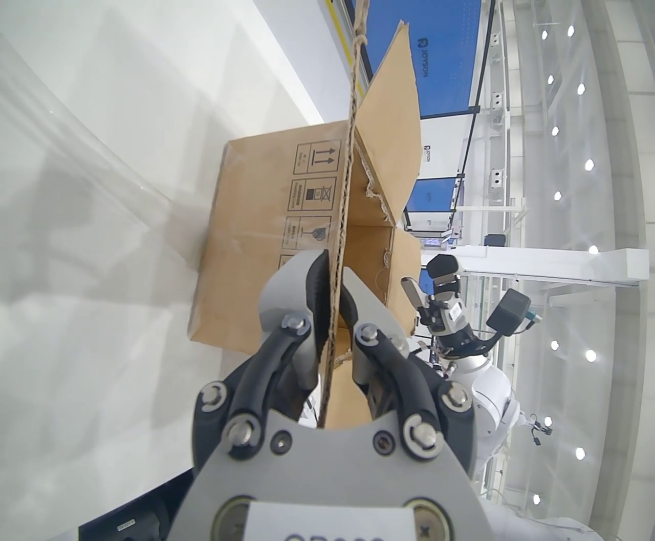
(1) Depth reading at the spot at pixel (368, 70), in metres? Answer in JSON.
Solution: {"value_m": 2.27}
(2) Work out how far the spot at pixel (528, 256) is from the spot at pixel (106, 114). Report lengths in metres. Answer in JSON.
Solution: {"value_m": 7.52}
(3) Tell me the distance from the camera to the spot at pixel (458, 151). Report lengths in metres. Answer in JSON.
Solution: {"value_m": 3.22}
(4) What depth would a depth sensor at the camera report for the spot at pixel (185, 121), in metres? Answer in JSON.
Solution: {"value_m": 0.24}
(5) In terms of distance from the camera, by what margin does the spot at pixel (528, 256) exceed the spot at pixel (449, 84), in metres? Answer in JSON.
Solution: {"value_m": 3.57}
